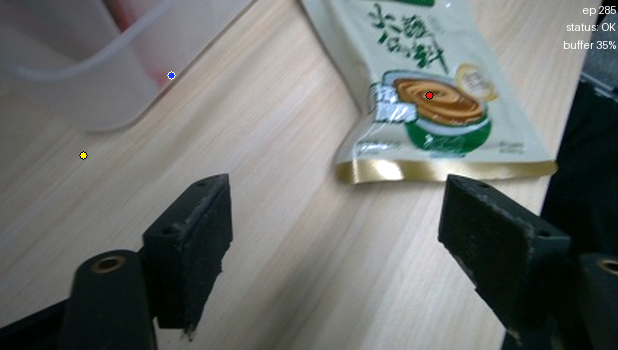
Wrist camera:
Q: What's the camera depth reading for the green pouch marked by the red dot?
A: About 167mm.
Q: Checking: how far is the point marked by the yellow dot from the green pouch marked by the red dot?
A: About 175mm.
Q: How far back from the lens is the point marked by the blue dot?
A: About 161mm.
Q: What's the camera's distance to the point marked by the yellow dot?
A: About 150mm.
